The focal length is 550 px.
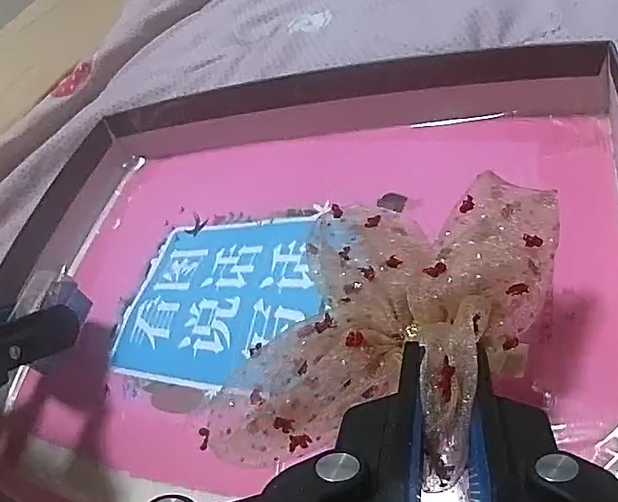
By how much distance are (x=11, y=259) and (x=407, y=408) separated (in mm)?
262

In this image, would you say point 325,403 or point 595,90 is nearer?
point 325,403

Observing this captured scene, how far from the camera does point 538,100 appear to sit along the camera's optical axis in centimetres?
22.6

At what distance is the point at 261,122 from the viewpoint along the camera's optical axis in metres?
0.29

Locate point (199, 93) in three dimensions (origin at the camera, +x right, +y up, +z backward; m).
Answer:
(-0.065, 0.087, -0.299)

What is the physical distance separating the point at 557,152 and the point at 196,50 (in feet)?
1.01

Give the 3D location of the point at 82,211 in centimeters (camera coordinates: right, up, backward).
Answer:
(-14.3, 2.2, -31.9)

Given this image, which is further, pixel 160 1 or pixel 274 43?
pixel 160 1

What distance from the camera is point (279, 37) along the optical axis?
373 mm

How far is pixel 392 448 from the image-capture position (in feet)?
0.28

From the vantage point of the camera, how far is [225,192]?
287 millimetres

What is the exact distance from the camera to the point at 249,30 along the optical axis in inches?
15.75

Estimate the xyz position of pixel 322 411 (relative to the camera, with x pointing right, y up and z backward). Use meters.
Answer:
(0.002, -0.045, -0.148)

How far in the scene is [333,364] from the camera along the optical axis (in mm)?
151

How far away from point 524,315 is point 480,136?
0.403ft

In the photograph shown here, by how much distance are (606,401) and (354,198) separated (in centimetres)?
14.1

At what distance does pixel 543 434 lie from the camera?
8.1 centimetres

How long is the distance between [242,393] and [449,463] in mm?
101

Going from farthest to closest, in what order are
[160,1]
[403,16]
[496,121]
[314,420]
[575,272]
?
[160,1]
[403,16]
[496,121]
[575,272]
[314,420]

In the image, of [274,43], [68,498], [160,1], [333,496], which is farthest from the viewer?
[160,1]

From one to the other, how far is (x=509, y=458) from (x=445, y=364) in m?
0.05

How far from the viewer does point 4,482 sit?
0.732ft

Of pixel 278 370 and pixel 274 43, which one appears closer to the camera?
pixel 278 370
